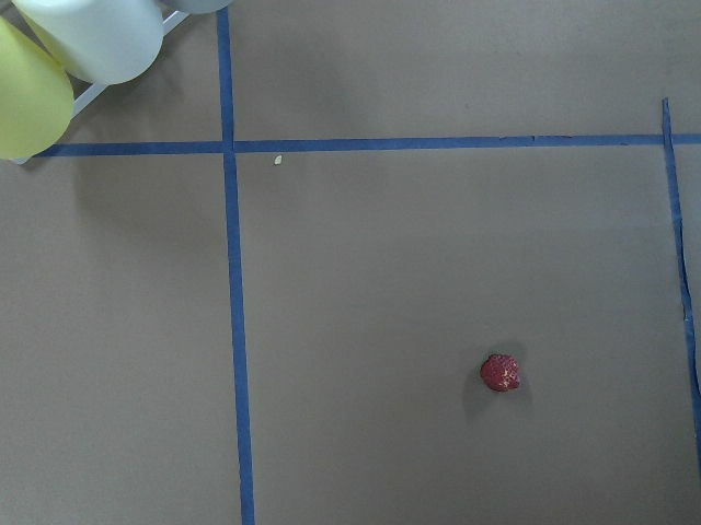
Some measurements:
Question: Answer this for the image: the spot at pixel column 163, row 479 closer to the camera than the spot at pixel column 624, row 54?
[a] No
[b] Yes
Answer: b

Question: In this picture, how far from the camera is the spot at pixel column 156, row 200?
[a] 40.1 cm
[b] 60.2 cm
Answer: a

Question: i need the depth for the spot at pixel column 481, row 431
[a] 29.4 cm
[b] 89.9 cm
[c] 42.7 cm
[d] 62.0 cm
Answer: c

